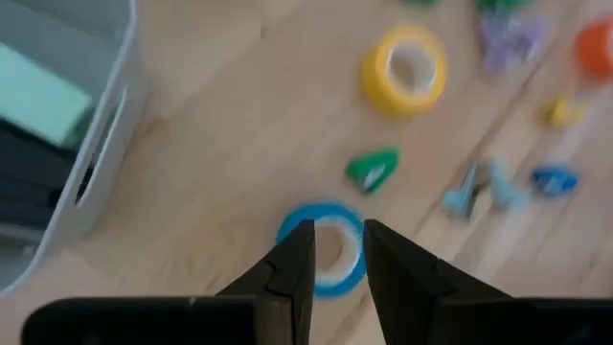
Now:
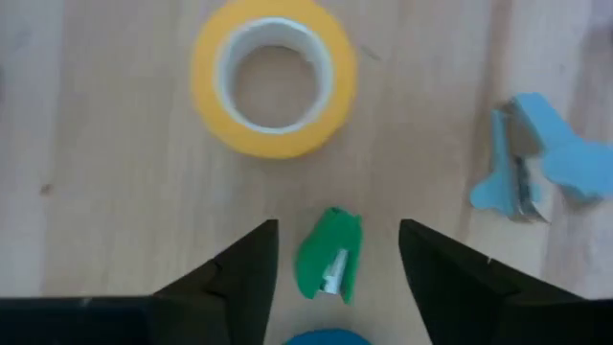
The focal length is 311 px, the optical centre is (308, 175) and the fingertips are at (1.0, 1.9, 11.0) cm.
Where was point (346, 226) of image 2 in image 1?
[392, 155]
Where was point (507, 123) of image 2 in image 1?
[478, 170]
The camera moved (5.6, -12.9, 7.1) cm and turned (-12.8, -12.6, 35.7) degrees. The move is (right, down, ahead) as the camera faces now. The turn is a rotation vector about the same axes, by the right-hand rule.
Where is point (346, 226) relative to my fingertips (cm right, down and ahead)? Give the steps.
Same point in image 1: (392, 155)
Lens distortion: small
With the camera's turn undone = (392, 155) rotated by (12.8, 12.6, -35.7) degrees = (419, 7)
Shift in y = 7 - 226 = -219 px
Pixels from centre = 7 - 175 = -168 px
Depth = (focal length * move down - pixels from centre * move ahead) / shift = (311 * (-12.9) - (-168) * 7.1) / (-219) = (-4011.9 - (-1192.8)) / (-219) = -2819.1 / (-219) = 12.9 cm
Right of the camera = (x - centre x) * depth / focal length = (346 - 308) * 12.9 / 311 = 1.6 cm
Down from the camera = (y - centre y) * depth / focal length = (226 - 175) * 12.9 / 311 = 2.1 cm
From the fingertips = (right, down, depth) - fingertips = (1.6, 2.1, 12.9) - (1.0, 1.9, 11.0) = (0.6, 0.2, 1.9) cm
Between the fingers? no
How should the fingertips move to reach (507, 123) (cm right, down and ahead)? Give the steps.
Same point in image 1: (478, 170)
Lens distortion: small
With the camera's turn undone = (478, 170) rotated by (12.8, 12.6, -35.7) degrees = (524, -51)
Shift in y = -51 - 123 = -174 px
Pixels from centre = -51 - 175 = -226 px
Depth = (focal length * move down - pixels from centre * move ahead) / shift = (311 * (-12.9) - (-226) * 7.1) / (-174) = (-4011.9 - (-1604.6)) / (-174) = -2407.3 / (-174) = 13.8 cm
Right of the camera = (x - centre x) * depth / focal length = (507 - 308) * 13.8 / 311 = 8.8 cm
Down from the camera = (y - centre y) * depth / focal length = (123 - 175) * 13.8 / 311 = -2.3 cm
From the fingertips = (right, down, depth) - fingertips = (8.8, -2.3, 13.8) - (1.0, 1.9, 11.0) = (7.8, -4.2, 2.8) cm
Between the fingers? no
